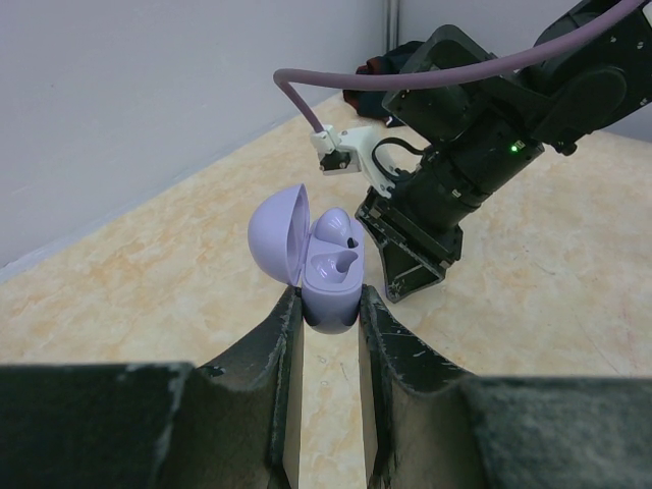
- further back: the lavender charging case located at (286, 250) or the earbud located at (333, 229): The earbud
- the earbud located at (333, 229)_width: 0.013 meters
